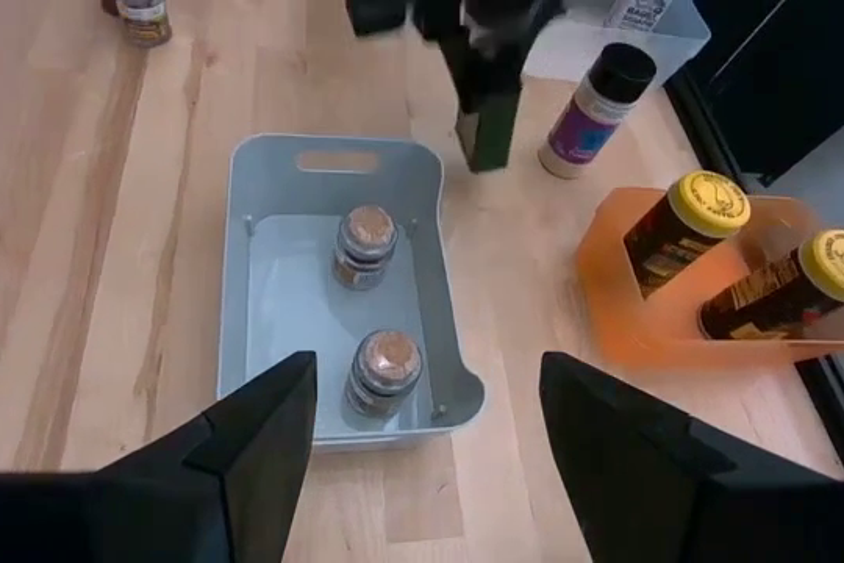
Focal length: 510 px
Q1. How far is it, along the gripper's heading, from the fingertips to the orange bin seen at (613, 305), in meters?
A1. 0.237 meters

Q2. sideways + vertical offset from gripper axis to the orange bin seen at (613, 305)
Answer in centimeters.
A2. right 15.5 centimeters; down 8.6 centimeters

